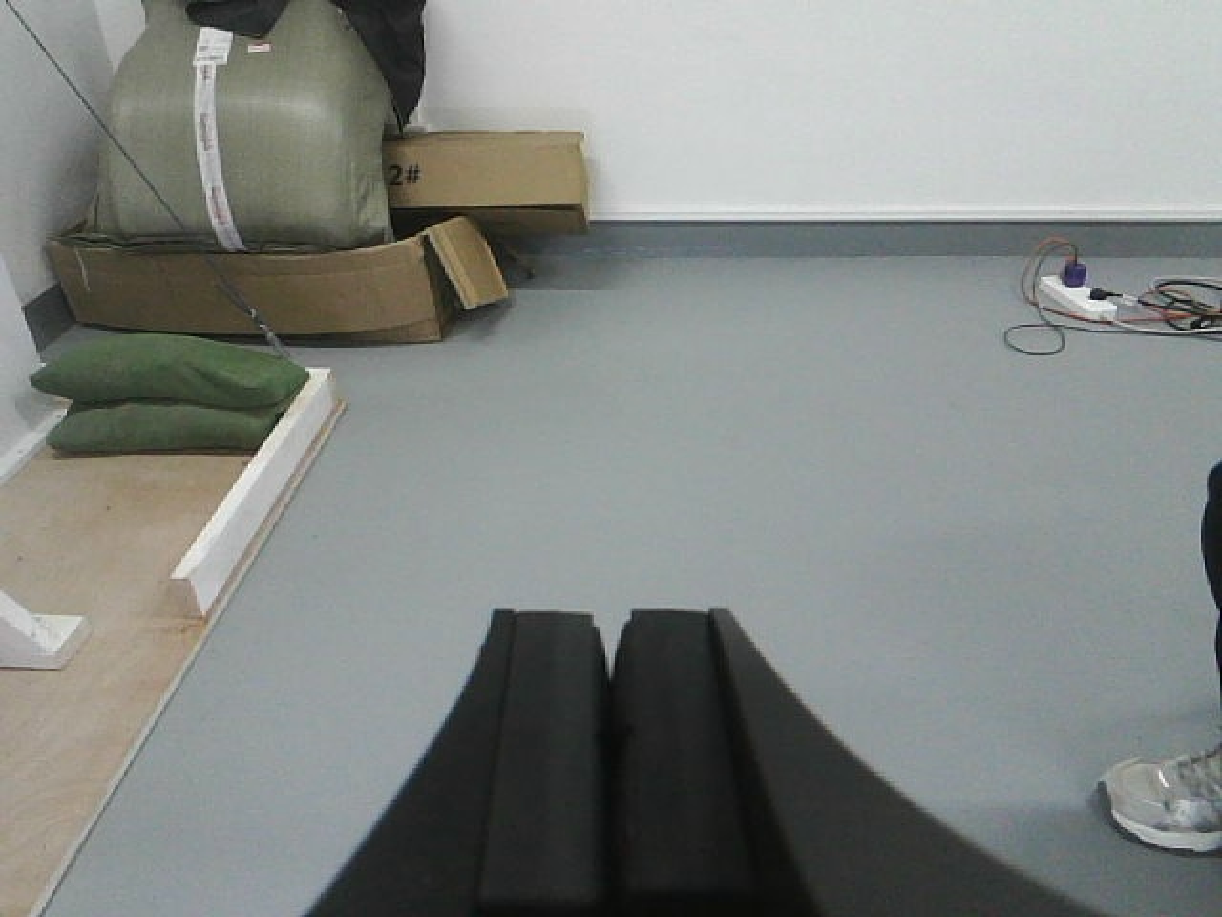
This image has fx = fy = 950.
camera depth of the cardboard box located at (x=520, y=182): 2.31 m
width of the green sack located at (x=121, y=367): 0.13 m
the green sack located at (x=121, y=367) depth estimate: 1.77 m
